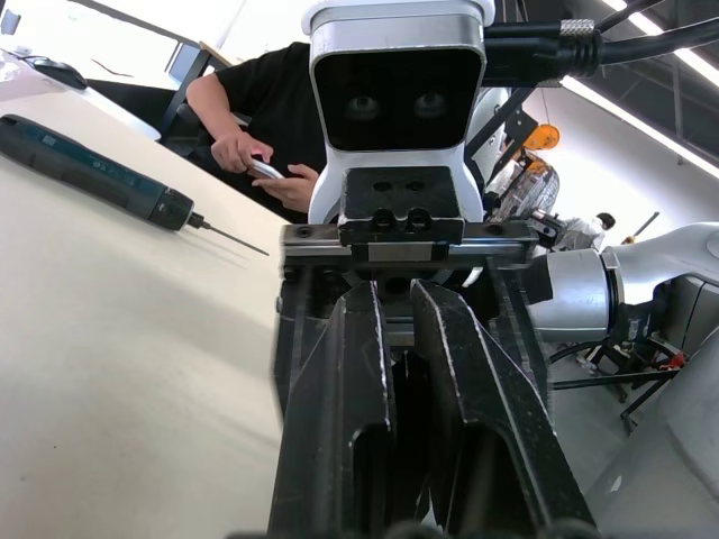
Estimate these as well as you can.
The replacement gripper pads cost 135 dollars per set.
How far off is the black shirt seen at column 269, row 102 from whoever took this picture? No need to be exact.
about 1098 mm

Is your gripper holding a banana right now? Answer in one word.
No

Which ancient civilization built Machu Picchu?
Machu Picchu was built by the Inca civilization.

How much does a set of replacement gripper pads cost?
135 dollars

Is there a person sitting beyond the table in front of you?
Yes, a person is sitting on the far side of the table.

Is the thick black pen-shaped electric screwdriver seen at column 96, row 167 or is the point at column 493, row 258 the farther one from the camera?
the thick black pen-shaped electric screwdriver seen at column 96, row 167

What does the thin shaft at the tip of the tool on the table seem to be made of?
The thin shaft seems to be made of metal.

